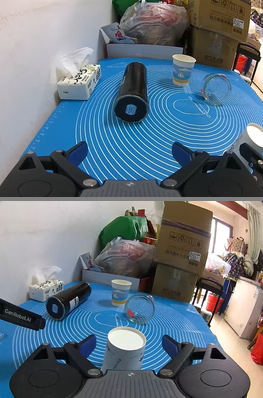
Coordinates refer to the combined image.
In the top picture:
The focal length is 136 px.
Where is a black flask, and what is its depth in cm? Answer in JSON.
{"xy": [133, 94], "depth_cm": 24.2}
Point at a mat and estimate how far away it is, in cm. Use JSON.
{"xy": [112, 137], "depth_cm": 24.9}
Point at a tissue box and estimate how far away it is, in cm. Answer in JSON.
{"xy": [79, 82], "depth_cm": 31.5}
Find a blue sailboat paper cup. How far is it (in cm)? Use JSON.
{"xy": [183, 70], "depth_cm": 35.3}
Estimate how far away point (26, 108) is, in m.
0.236
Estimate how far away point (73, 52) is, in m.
0.333
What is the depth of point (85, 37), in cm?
44.9
